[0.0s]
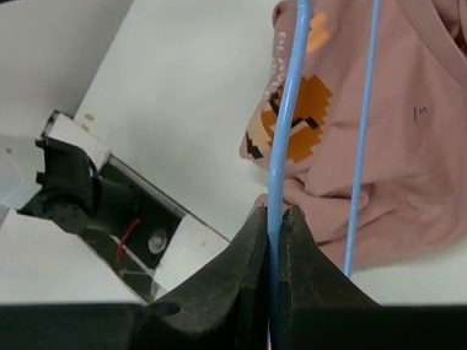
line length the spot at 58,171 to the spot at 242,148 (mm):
207
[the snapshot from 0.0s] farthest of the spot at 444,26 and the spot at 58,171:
spot at 58,171
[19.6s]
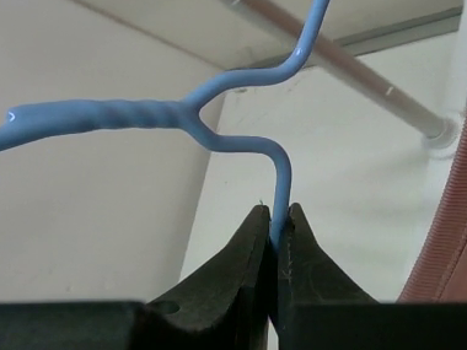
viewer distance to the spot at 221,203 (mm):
874
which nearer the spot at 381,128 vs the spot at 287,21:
spot at 287,21
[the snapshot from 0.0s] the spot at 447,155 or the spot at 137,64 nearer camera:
spot at 447,155
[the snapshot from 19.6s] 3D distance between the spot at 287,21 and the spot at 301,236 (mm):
272
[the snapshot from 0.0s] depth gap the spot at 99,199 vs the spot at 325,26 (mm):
247
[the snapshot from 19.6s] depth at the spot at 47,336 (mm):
35
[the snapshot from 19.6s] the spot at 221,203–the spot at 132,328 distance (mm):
840
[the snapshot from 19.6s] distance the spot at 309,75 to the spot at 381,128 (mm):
202
